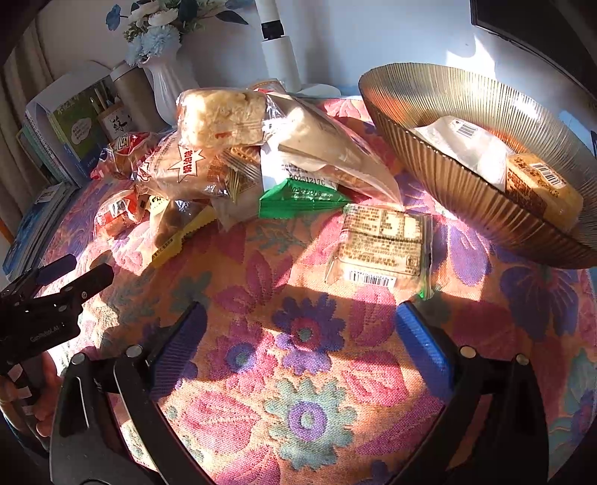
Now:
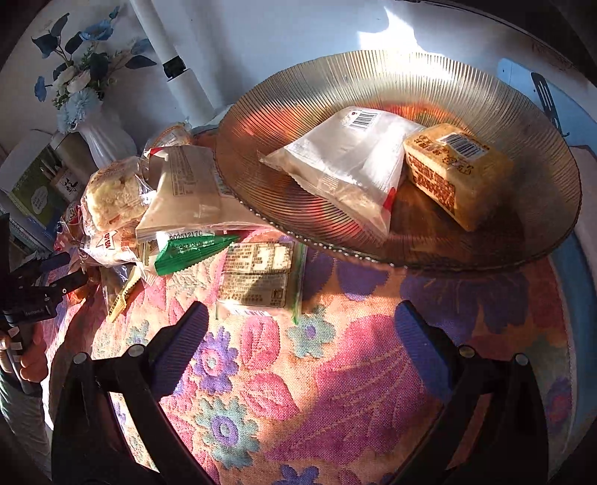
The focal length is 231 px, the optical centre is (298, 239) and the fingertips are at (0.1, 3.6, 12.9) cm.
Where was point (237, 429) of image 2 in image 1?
[327, 418]
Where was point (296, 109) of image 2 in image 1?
[401, 102]
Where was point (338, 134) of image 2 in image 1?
[451, 135]
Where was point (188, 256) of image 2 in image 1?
[301, 204]
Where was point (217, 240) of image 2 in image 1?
[335, 196]
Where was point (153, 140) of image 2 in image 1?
[253, 86]
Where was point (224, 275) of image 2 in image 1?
[348, 233]
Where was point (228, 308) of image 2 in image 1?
[345, 271]
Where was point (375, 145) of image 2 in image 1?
[481, 154]
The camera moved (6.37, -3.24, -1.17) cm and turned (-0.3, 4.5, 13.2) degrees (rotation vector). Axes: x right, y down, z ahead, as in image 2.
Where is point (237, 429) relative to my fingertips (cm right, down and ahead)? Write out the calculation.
Same point in image 1: (327, 418)
Lens distortion: too large to triangulate
Estimated depth ≈ 10.0 cm
Right of the camera ≈ -3.7 cm
Down from the camera ≈ 11.4 cm
From the fingertips = (right, down, depth) - fingertips = (-3.7, 11.4, 10.0) - (0.1, 3.6, 12.9) = (-3.8, 7.8, -2.9) cm
Would closing now pinch that exact spot? no
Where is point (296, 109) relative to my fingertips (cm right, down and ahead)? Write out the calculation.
Same point in image 1: (401, 102)
Lens distortion: too large to triangulate
Estimated depth ≈ 21.2 cm
Right of the camera ≈ -0.3 cm
Down from the camera ≈ -13.4 cm
From the fingertips = (right, down, depth) - fingertips = (-0.3, -13.4, 21.2) - (0.1, 3.6, 12.9) = (-0.4, -17.0, 8.3) cm
Would closing now pinch that exact spot? no
